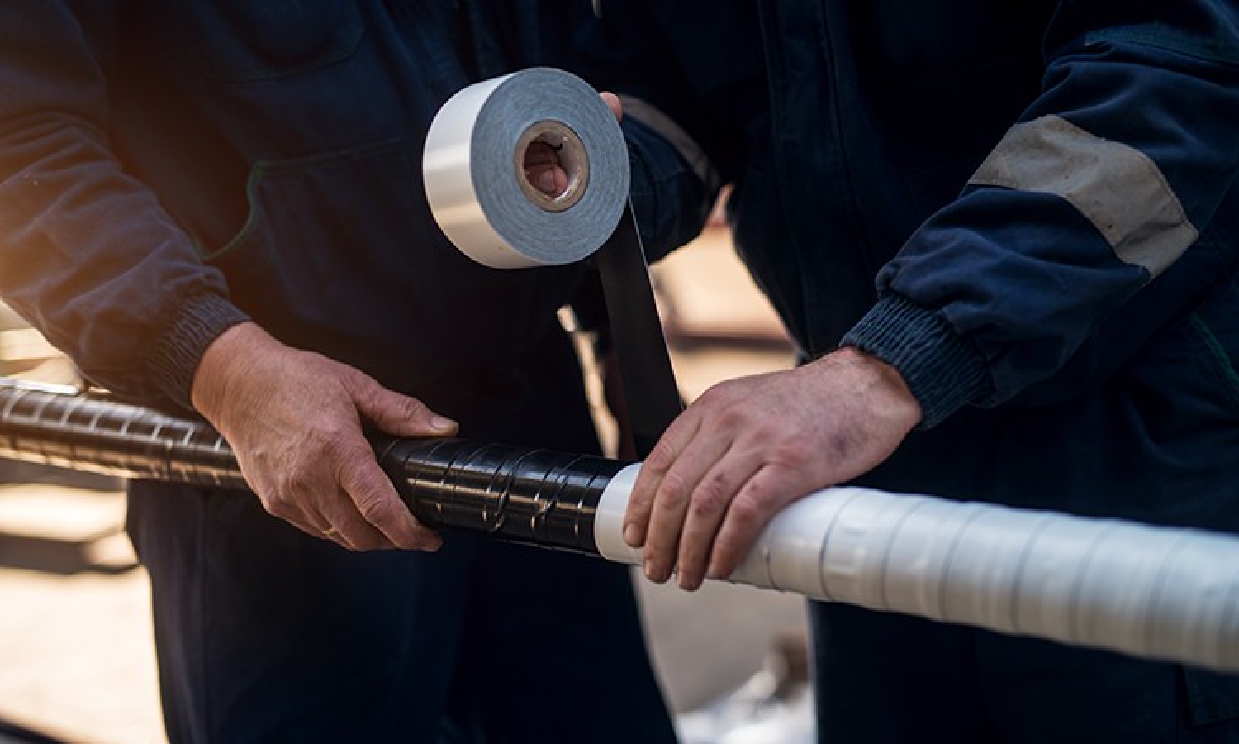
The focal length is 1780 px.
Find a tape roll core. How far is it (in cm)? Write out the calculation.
Pixel: (565, 161)
Edges: (545, 121), (564, 209)
Size in pixels = sqrt((564 - 545)**2 + (209 - 121)**2) = 90 px
True size ~ 4.7 cm
Depth = focal length * true size / size in pixels = 1780 * 4.7 / 90 = 93.0 cm
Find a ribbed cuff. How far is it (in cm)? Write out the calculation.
Pixel: (922, 356)
Edges: (869, 311), (978, 399)
Size in pixels = sqrt((978 - 869)**2 + (399 - 311)**2) = 140 px
True size ~ 7.1 cm
Depth = focal length * true size / size in pixels = 1780 * 7.1 / 140 = 90.3 cm
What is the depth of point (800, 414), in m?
0.880
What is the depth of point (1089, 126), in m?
0.928
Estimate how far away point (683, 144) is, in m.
1.219
